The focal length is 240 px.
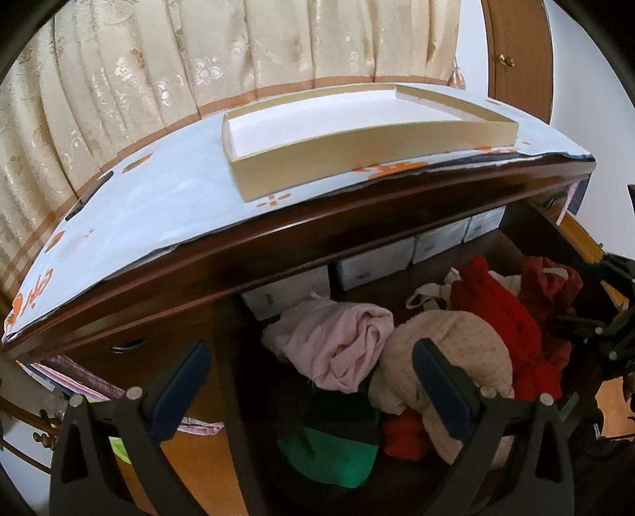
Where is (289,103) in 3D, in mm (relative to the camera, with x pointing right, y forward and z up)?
(-33, 314, 262)

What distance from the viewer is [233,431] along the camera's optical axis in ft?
0.402

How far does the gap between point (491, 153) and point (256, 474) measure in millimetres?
304

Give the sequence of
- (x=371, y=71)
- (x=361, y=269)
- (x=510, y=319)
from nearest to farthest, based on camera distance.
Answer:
(x=510, y=319), (x=361, y=269), (x=371, y=71)

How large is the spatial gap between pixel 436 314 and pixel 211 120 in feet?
1.880

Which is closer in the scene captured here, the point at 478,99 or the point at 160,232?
the point at 160,232

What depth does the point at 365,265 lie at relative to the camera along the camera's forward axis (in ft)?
0.849

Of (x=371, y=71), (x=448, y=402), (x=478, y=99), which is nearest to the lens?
(x=448, y=402)

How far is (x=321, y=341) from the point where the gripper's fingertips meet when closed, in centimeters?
3.2

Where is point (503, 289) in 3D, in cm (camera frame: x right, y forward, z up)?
(15.6, 15.0, -1.5)

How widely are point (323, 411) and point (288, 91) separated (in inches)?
27.41

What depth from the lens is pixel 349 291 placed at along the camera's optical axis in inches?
10.86

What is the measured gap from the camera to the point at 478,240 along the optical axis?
296 millimetres

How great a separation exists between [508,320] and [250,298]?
0.232 m

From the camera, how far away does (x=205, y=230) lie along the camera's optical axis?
133 mm

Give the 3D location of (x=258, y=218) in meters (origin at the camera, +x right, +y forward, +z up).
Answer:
(-0.030, 0.138, 0.031)

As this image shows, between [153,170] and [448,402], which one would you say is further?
[153,170]

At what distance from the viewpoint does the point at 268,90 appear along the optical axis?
0.506 m

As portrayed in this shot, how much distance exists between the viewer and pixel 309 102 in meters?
0.316

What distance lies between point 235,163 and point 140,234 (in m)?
0.097

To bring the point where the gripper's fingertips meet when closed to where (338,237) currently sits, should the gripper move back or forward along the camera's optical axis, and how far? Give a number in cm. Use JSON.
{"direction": "forward", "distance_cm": 2.6}

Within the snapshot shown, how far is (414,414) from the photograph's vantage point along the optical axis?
0.448ft

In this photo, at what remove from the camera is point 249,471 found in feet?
0.340

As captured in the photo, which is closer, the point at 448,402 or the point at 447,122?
the point at 448,402

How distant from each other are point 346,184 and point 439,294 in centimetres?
16.5

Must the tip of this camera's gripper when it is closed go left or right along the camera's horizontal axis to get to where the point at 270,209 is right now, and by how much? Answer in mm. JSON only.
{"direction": "left", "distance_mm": 23}

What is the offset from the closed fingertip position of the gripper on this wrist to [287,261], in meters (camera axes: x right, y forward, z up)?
(-0.015, 0.032, 0.041)
